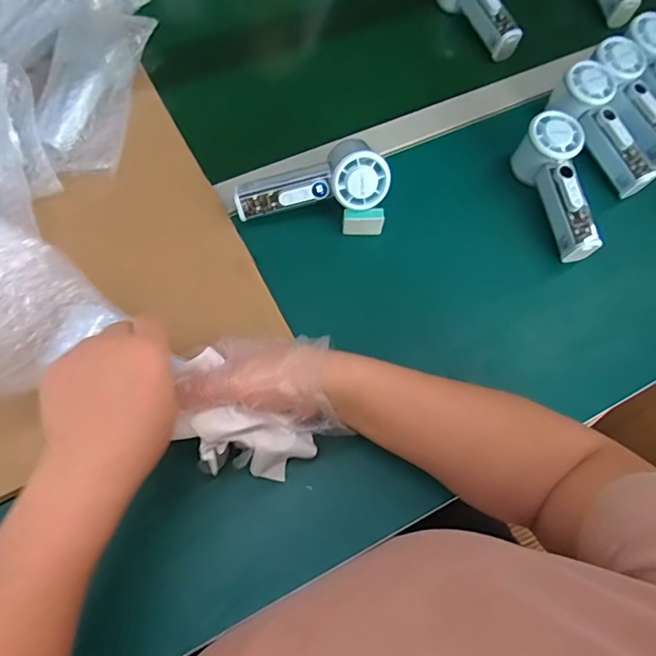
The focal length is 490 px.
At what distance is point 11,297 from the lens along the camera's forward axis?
330 mm

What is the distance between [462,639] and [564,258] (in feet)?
1.344

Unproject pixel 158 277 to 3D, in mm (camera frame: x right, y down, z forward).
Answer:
(-171, -51, 497)

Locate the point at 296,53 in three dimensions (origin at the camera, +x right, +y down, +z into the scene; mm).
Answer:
(-84, -726, 1312)

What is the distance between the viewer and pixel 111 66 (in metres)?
0.529

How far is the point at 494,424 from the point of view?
376 mm

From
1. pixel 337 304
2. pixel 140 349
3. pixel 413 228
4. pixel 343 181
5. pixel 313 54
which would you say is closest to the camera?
pixel 140 349

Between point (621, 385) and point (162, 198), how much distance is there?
52.9 centimetres

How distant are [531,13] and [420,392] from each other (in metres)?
0.789

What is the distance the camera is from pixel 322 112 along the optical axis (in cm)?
145.1

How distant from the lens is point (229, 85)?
4.358 feet

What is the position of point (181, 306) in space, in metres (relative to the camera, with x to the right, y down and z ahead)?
(-0.145, -0.022, 0.488)

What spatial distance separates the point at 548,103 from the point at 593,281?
0.231 m

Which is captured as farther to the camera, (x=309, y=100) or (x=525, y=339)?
(x=309, y=100)

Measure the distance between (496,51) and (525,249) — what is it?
0.268m

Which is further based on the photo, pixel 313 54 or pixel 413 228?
pixel 313 54

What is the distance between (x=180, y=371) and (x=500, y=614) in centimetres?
25.8

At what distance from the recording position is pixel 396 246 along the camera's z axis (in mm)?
748

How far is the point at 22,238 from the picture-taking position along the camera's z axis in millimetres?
343

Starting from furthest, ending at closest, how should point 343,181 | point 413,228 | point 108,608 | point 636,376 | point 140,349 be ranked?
1. point 413,228
2. point 636,376
3. point 343,181
4. point 108,608
5. point 140,349

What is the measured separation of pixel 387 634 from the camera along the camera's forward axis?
0.233m

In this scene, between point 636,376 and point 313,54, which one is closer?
point 636,376

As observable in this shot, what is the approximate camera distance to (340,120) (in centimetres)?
144.1
